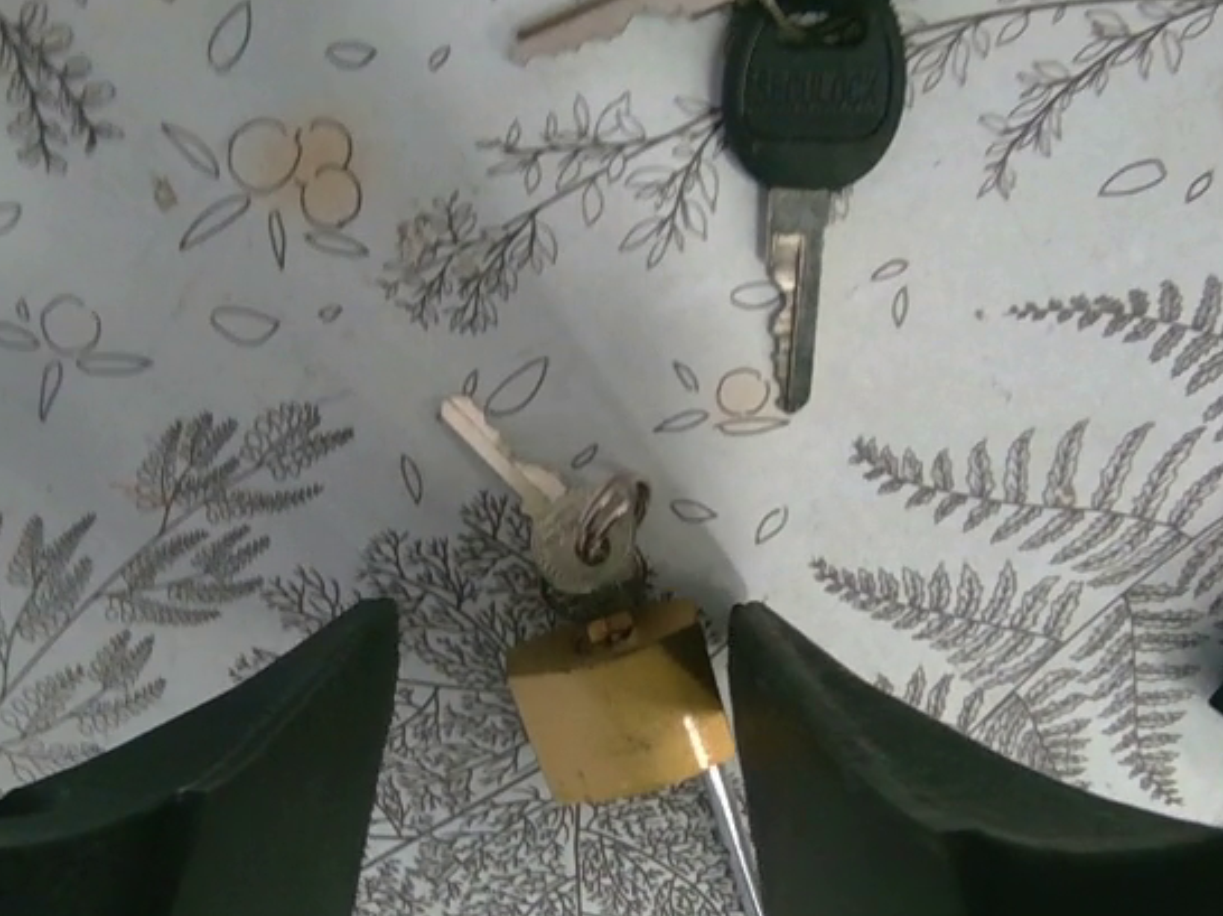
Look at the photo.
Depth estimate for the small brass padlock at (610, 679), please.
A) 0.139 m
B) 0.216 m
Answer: A
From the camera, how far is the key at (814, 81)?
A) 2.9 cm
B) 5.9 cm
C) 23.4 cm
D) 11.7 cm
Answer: D
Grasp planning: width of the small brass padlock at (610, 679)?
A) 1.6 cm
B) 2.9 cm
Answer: B
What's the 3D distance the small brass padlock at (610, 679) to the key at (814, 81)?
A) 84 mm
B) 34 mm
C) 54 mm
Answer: A
